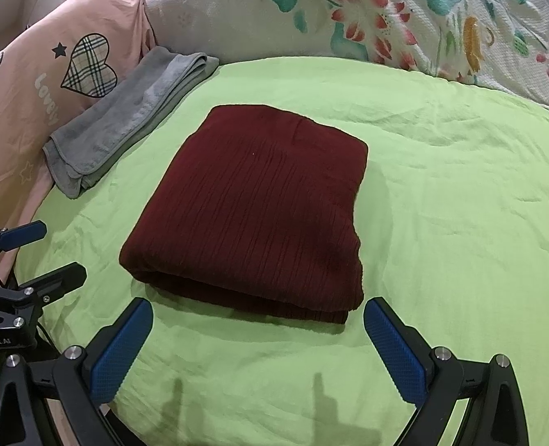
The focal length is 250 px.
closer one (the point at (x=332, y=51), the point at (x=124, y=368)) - the point at (x=124, y=368)
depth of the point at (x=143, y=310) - 9.8 cm
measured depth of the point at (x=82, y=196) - 40.2 cm
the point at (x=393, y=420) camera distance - 13.1 cm
